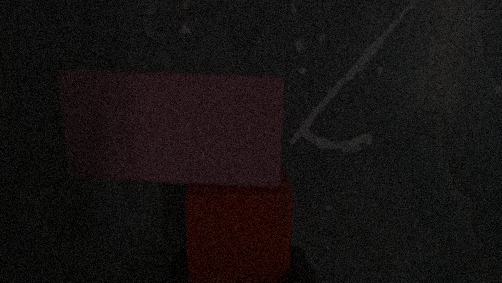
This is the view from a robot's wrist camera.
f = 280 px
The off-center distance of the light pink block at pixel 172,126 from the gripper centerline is 2 centimeters left.
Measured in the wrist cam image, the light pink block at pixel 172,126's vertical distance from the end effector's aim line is 5 centimeters up.
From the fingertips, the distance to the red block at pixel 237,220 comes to 3 centimeters.
